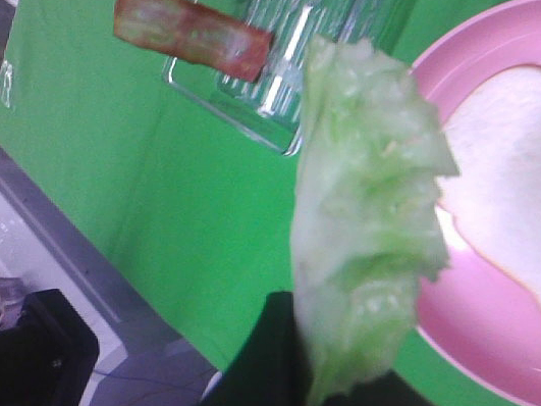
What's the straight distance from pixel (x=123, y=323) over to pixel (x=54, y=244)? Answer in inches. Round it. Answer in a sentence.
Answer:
Measured point to point, pixel (x=123, y=323) and pixel (x=54, y=244) are 11 inches apart.
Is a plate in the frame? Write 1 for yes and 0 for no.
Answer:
1
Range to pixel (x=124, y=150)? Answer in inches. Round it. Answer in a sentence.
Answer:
The z-distance from the camera to pixel (x=124, y=150) is 20 inches.
